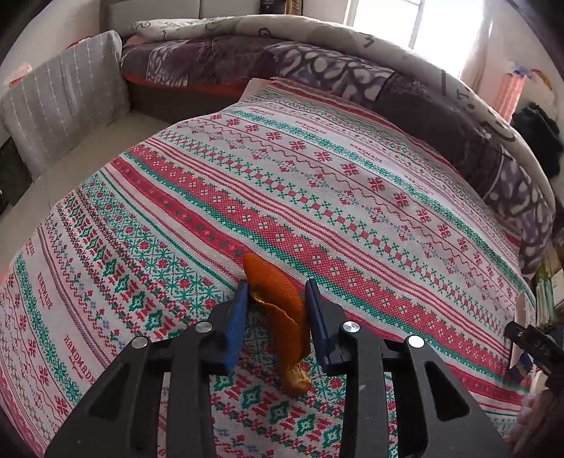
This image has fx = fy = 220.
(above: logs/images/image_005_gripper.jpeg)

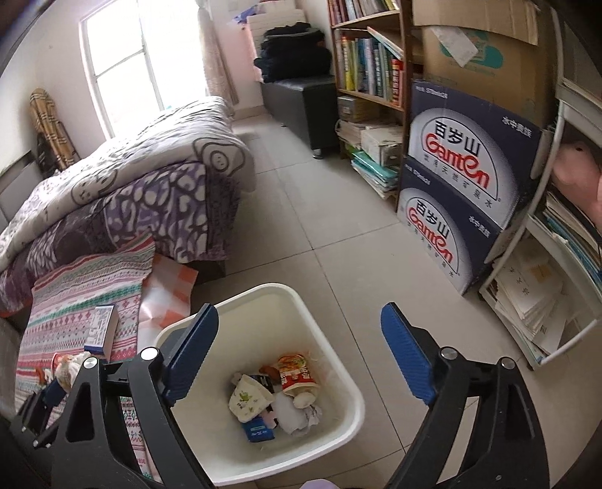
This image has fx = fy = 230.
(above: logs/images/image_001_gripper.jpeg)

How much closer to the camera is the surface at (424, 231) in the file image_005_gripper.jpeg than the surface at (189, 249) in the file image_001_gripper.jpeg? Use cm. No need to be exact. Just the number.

28

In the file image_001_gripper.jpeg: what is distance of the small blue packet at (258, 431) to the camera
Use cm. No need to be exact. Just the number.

33

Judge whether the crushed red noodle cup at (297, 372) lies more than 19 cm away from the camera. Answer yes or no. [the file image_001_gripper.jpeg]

yes

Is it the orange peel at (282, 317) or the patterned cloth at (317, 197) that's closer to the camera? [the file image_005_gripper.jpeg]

orange peel

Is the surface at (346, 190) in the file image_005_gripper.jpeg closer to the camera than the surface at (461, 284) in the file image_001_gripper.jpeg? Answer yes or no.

yes

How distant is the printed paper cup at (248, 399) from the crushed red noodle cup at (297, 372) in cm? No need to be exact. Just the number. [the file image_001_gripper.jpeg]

11

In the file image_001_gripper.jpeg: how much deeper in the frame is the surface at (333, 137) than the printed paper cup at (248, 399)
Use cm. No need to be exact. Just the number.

69

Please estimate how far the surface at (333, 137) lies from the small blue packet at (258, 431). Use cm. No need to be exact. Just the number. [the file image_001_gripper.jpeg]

116

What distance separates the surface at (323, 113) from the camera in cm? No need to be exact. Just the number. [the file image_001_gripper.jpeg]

94

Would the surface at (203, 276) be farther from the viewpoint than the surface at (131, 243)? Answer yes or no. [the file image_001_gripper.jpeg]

yes

